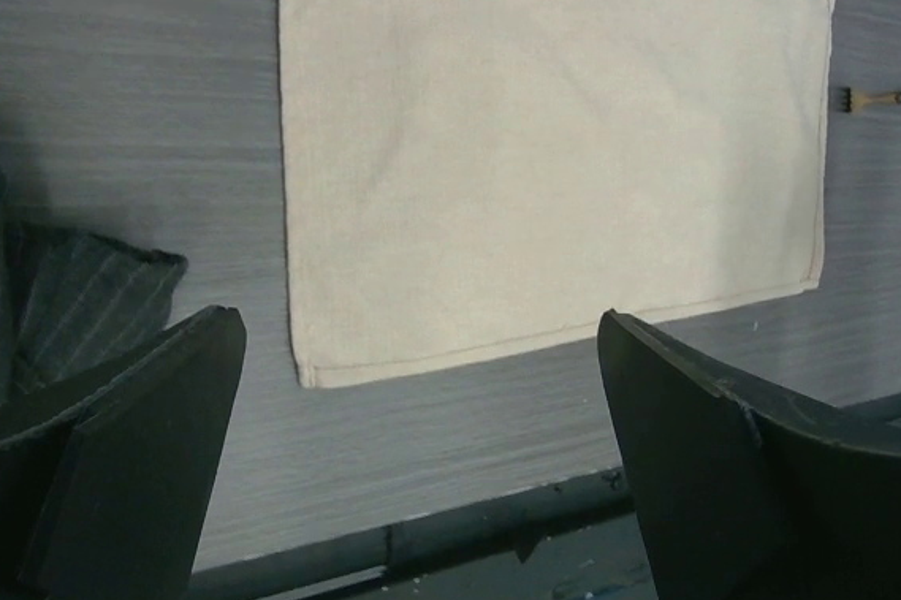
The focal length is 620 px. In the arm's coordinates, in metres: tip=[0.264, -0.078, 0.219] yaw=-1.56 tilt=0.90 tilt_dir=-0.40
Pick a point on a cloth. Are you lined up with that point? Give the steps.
Cloth: at (553, 68)
Going straight down, the gripper lands at: (246, 254)
Offset right in the picture ≈ 0.199 m
Offset up in the picture ≈ 0.117 m
Picture right, in the arm's axes = (cos(yaw), sin(yaw)) = (cos(-1.56), sin(-1.56)) = (0.011, -1.000)
Picture up, in the arm's axes = (-sin(yaw), cos(yaw)) = (1.000, 0.011)
Move = offset right × picture right + offset up × picture up = 0.199 × (0.011, -1.000) + 0.117 × (1.000, 0.011) = (0.119, -0.198) m
Target = tip + move = (0.264, -0.078) + (0.119, -0.198) = (0.383, -0.276) m
Distance to move = √(0.119² + (-0.198)²) = 0.231 m
Lined up (within 0.02 m)? 0.231 ≥ 0.02, so no
